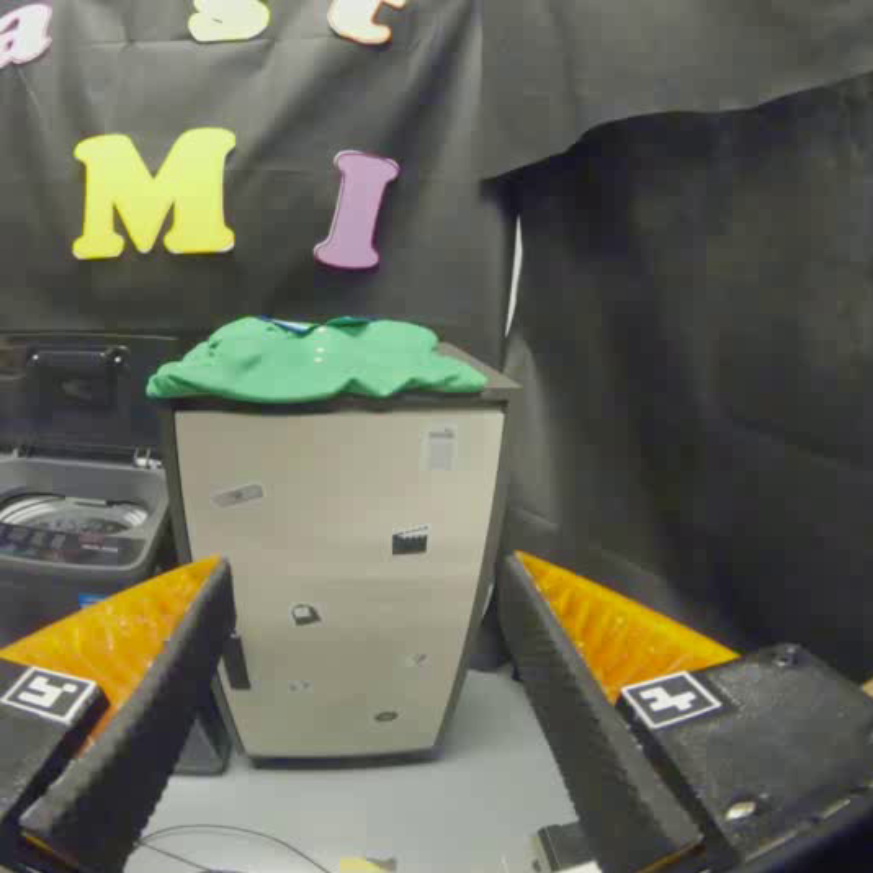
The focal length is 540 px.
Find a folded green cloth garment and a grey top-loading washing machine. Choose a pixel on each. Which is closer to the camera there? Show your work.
Folded green cloth garment: pixel (316, 360), depth ≈ 60.1 cm
Grey top-loading washing machine: pixel (48, 550), depth ≈ 54.3 cm
Comparison: 54.3 < 60.1
Closer: grey top-loading washing machine
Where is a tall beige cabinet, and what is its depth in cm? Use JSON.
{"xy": [342, 582], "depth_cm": 62.3}
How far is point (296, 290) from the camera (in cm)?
116.7
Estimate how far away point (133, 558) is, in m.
0.569
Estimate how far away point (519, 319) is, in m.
1.168
